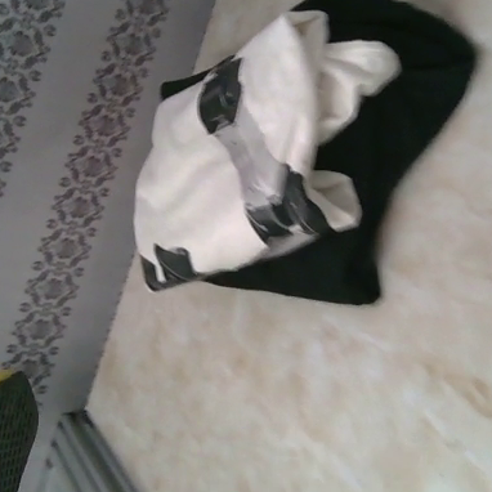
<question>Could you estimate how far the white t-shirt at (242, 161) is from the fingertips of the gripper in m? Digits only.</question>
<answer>0.316</answer>
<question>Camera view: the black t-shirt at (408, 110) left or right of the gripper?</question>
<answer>right</answer>
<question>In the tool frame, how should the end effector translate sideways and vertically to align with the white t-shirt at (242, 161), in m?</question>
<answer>left by 0.028, down by 0.071</answer>
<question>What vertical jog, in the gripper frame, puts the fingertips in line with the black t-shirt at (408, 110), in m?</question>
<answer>down by 0.032</answer>
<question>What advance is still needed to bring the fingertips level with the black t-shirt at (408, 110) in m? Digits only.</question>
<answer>0.316</answer>
